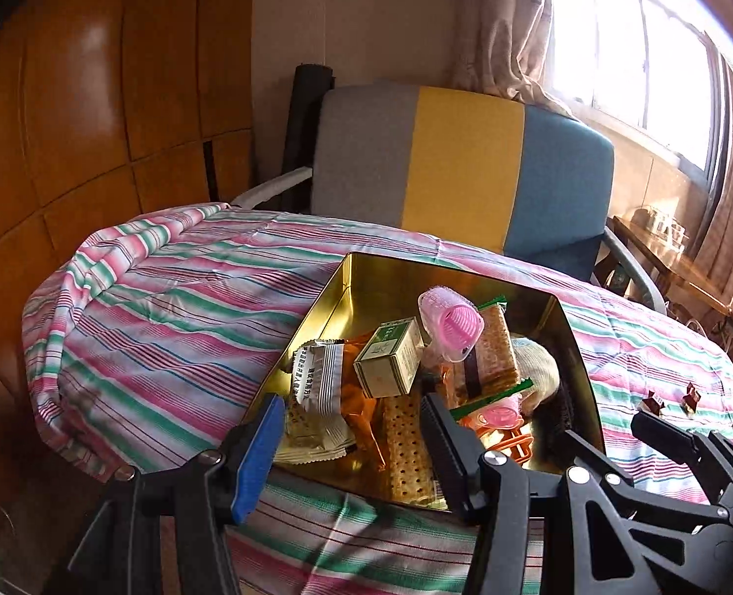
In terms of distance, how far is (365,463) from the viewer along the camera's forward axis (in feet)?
0.678

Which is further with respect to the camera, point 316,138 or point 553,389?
point 316,138

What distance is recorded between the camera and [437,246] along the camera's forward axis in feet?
1.708

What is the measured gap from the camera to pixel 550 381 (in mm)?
226

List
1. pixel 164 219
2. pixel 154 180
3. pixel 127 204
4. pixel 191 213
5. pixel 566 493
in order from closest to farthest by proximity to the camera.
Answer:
pixel 566 493 < pixel 164 219 < pixel 191 213 < pixel 127 204 < pixel 154 180

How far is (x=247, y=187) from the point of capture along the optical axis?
1.432m

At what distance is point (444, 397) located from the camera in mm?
205

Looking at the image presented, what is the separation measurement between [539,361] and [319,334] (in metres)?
0.225

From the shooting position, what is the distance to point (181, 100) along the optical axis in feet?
2.817

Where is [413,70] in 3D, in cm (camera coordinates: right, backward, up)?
(20.7, -99.0, 94.7)

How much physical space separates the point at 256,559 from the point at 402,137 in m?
1.132

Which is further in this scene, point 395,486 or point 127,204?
point 127,204

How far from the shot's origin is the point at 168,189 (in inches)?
38.11

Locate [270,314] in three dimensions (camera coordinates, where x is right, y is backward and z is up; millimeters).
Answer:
(-115, -350, -19)

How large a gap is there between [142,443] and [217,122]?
54.61 inches

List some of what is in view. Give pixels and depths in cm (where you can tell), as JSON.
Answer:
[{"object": "small green carton", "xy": [390, 356], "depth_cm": 18.3}, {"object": "gold tin box", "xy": [338, 290]}]

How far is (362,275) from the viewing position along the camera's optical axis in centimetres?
38.8

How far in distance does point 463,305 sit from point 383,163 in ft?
3.108
